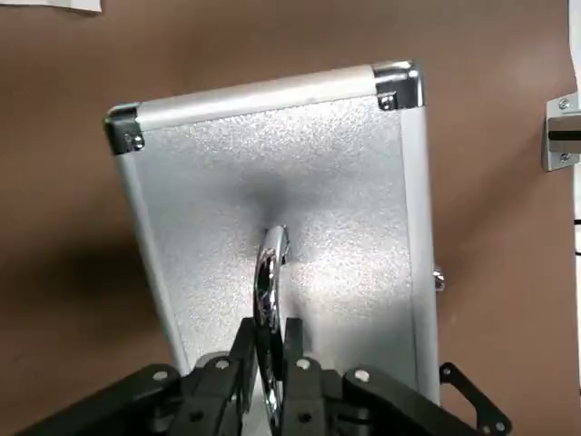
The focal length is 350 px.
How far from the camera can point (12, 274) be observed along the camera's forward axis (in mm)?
327

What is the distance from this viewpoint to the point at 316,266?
0.550 ft

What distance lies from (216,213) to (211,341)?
0.220 ft

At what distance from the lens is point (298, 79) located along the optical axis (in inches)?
5.98

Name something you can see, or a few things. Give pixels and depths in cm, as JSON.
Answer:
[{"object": "metal handle", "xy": [270, 282], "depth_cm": 13.1}]

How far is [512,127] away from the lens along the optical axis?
0.382 metres

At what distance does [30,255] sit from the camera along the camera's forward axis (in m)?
0.326

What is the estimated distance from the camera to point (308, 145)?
0.156m

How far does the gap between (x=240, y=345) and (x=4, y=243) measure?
31.4cm

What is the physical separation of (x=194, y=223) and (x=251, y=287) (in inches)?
1.61

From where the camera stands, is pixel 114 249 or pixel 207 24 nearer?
pixel 207 24

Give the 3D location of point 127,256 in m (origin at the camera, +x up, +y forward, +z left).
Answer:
(-0.033, 0.342, 0.160)

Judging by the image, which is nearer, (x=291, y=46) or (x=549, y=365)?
(x=291, y=46)

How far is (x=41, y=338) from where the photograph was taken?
13.61 inches

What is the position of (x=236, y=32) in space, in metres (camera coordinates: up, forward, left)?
(0.171, 0.313, 0.050)

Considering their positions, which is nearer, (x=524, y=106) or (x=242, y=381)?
(x=242, y=381)

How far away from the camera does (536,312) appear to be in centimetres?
44.9

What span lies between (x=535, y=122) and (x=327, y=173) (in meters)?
0.351
